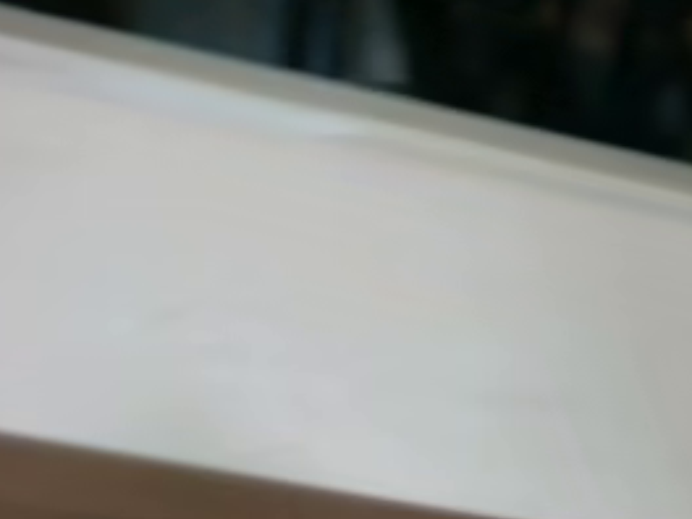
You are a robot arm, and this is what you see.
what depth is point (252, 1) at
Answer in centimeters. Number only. 71.9
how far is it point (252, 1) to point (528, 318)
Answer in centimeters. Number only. 33.4
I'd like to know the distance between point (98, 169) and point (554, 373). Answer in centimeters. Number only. 39.2
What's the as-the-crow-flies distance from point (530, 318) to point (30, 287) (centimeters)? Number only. 40.2
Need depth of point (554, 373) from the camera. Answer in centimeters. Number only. 71.5
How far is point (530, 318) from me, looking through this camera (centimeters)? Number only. 69.2
